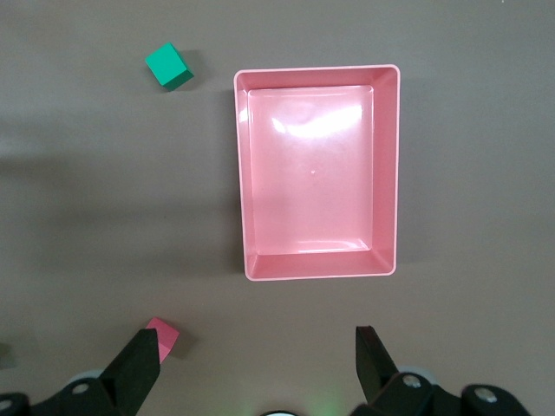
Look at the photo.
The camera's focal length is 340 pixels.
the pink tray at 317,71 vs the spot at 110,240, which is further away spot at 110,240
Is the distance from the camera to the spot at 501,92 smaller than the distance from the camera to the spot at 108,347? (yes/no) yes
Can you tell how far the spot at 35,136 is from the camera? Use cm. 59.0
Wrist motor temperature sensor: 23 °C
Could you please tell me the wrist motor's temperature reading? The wrist motor's temperature reading is 23 °C.
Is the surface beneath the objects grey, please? Yes, the surface is grey.
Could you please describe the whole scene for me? An empty, glossy pink tray sits on a plain grey surface, with a green block to its upper left. Two black gripper fingers reach in from the bottom edge, and a pink block is partly visible beside the left one. Soft shadows fall across the surface.
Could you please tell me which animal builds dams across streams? The beaver.
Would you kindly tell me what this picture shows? It shows a robot gripper's view of a grey surface holding a pink tray, a green block and a partly hidden pink block.
